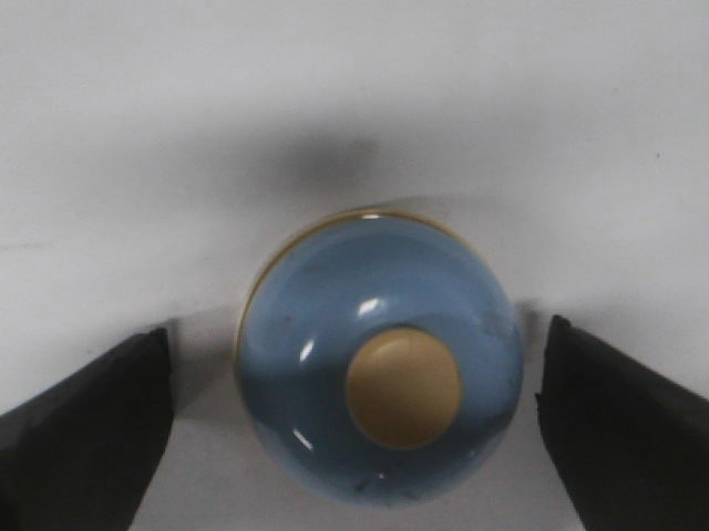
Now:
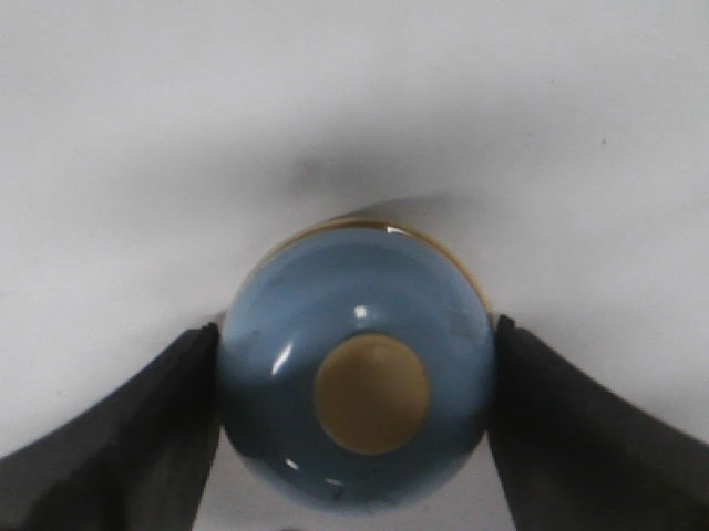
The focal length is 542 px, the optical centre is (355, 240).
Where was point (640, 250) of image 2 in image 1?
[679, 266]
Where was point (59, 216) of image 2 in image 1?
[108, 171]
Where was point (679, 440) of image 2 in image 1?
on the gripper
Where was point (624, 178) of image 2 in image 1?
[671, 194]
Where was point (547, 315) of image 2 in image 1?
[584, 321]
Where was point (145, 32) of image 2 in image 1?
out of view
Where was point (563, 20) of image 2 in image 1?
[629, 32]
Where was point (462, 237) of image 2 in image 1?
[509, 235]
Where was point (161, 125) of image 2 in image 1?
[221, 90]
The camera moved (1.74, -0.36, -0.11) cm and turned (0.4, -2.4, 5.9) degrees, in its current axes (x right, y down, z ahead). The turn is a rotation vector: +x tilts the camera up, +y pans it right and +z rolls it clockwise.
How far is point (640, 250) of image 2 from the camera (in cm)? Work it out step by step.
Match in image 1: (679, 266)
Lens distortion: small
Without the rotation = (679, 266) rotated by (-0.4, 2.4, -5.9) degrees = (712, 235)
Disparity in x = 712 - 640 = 72 px
Pixels from centre = 712 - 355 = 357 px
Depth = (focal length * move right - pixels from centre * move ahead) / disparity = (542 * 1.74 - 357 * (-0.11)) / 72 = (943.08 - (-39.27)) / 72 = 982.35 / 72 = 13.6 cm
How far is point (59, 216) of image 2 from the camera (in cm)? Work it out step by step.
Match in image 1: (108, 171)
Lens distortion: small
Without the rotation = (108, 171) rotated by (-0.4, 2.4, -5.9) degrees = (130, 200)
Disparity in x = 130 - 59 = 71 px
Pixels from centre = 130 - 355 = -225 px
Depth = (focal length * move right - pixels from centre * move ahead) / disparity = (542 * 1.74 - (-225) * (-0.11)) / 71 = (943.08 - 24.75) / 71 = 918.33 / 71 = 12.9 cm
